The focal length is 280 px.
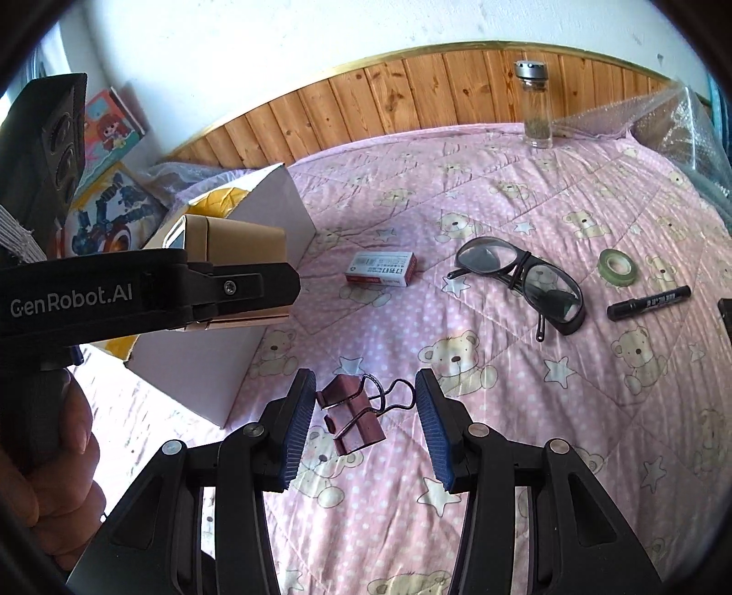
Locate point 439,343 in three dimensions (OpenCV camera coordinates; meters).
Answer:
(0.065, 0.034, 0.230)

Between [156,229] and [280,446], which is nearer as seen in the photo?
[280,446]

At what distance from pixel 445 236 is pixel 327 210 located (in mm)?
223

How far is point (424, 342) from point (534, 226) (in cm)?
20.3

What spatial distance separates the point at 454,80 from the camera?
45.8cm

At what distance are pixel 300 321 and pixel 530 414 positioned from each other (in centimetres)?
23.7

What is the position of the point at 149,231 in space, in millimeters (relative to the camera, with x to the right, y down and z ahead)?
(-746, -253, 760)

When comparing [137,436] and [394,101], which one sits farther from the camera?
[394,101]

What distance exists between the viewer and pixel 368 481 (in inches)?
6.72

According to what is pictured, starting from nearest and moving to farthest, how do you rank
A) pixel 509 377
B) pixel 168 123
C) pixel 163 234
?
pixel 509 377 → pixel 163 234 → pixel 168 123

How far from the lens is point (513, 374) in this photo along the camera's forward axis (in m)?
0.189

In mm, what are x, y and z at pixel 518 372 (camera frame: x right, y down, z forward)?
(120, 53, 188)

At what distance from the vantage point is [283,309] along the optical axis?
0.126 m

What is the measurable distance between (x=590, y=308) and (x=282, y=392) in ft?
0.967

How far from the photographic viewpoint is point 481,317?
0.232 m

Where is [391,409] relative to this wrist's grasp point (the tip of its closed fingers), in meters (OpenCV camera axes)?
(0.021, 0.045, 0.075)

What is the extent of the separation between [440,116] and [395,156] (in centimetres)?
17.0

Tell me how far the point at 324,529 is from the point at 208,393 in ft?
0.506

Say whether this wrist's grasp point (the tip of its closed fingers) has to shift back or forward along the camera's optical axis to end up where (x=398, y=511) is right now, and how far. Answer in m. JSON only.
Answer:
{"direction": "forward", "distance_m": 0.020}

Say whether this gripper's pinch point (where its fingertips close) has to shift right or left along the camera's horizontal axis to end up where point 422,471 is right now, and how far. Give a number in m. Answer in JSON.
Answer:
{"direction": "right", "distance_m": 0.040}

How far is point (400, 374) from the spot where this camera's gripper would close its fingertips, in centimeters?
10.0

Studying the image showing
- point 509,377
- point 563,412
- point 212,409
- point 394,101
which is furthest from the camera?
point 394,101

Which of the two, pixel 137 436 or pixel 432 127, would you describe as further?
pixel 432 127

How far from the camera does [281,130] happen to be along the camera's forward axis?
0.653m

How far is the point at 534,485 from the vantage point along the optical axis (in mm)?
60

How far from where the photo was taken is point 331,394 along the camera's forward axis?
11.9 centimetres

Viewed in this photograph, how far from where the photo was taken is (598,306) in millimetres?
192
